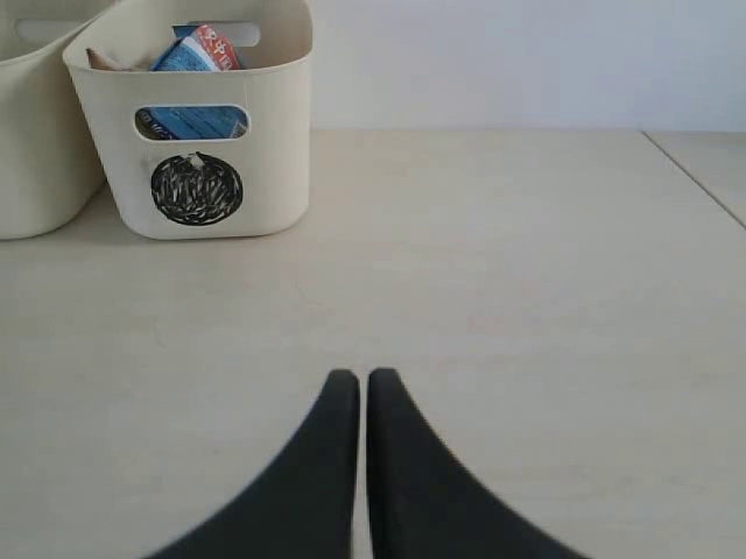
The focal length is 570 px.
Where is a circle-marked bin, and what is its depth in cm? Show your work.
Position in the image: (254, 174)
Opposite edges: (88, 119), (309, 119)
Size in the image = 309 - 88 = 221 px
True size ≈ 15.7 cm
Distance from the camera = focal length * true size / size in the image = 570 * 15.7 / 221 = 40.5 cm
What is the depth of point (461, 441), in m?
0.32
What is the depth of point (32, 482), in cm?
29.3
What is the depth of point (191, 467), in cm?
30.1
